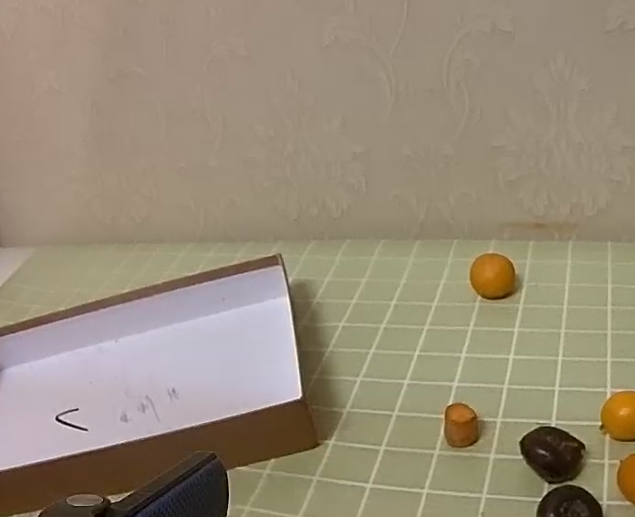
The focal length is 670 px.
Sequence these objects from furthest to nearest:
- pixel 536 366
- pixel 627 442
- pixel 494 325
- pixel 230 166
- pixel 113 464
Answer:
pixel 230 166
pixel 494 325
pixel 536 366
pixel 113 464
pixel 627 442

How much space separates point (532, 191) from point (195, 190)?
38.0 centimetres

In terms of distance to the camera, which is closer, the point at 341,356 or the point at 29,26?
the point at 341,356

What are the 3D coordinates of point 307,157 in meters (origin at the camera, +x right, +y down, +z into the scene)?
(-0.012, -0.105, 0.716)

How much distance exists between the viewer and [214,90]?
714 mm

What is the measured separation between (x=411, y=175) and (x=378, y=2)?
0.589 ft

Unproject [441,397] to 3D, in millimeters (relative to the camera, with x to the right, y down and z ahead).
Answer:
(90, 102, 490)

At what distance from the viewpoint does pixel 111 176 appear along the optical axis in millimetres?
822

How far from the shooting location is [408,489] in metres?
0.421

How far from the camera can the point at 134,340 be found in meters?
0.640

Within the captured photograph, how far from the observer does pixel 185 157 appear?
769mm

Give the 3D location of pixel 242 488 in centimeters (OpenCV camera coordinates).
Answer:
(-5.6, 15.6, 45.2)

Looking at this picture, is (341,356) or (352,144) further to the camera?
(352,144)

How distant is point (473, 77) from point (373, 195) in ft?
0.549

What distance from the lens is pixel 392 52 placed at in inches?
24.73

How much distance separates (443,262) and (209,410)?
0.877 ft

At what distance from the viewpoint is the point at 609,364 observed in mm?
476

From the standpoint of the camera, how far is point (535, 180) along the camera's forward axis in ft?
2.098

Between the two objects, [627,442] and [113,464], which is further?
[113,464]

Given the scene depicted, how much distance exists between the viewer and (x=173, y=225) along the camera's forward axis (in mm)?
823

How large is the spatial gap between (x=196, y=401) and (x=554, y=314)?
11.94 inches

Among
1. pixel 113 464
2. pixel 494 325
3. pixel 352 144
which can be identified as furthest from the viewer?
pixel 352 144

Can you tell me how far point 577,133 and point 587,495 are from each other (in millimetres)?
367
